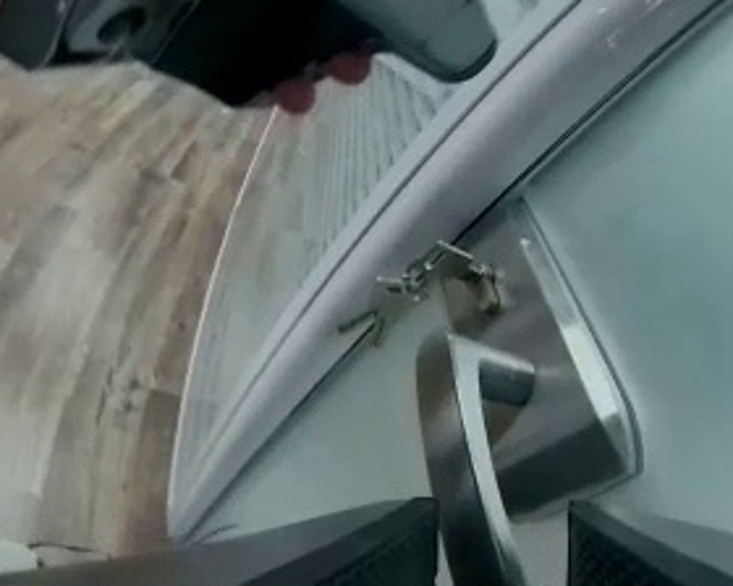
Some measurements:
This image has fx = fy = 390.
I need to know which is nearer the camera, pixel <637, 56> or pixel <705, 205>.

Pixel <705, 205>

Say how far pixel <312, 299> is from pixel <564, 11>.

24.8 centimetres

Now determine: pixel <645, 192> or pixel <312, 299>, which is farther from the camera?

Pixel <312, 299>

